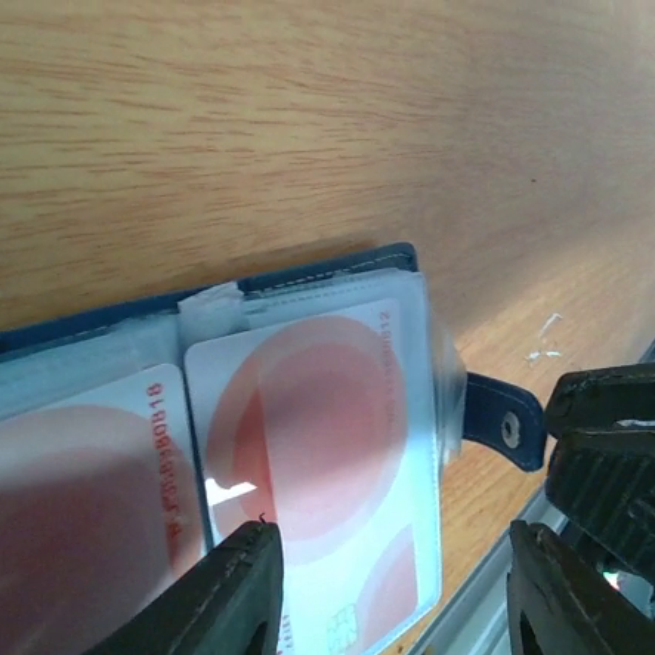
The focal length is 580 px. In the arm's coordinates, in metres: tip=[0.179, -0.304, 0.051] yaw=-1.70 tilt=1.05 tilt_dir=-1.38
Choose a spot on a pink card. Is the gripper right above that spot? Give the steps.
Pink card: at (62, 521)
Going straight down, the gripper lands at: (260, 509)
Gap right in the image ≈ -0.036 m
Gap up in the image ≈ 0.012 m (measured parallel to the ground, though from here the point appears below the landing spot)
Image right, in the arm's axes = (cos(yaw), sin(yaw)) = (cos(-1.70), sin(-1.70)) = (-0.129, -0.992)
Image up, in the arm's axes = (-sin(yaw), cos(yaw)) = (0.992, -0.129)
Move = gap right * image right + gap up * image up = -0.036 * (-0.129, -0.992) + 0.012 * (0.992, -0.129) = (0.017, 0.034) m
Goal = tip + move = (0.179, -0.304) + (0.017, 0.034) = (0.196, -0.270) m
Length of the move = sqrt(0.017^2 + 0.034^2) = 0.038 m
Lined up (within 0.02 m)? 0.038 >= 0.02, so no
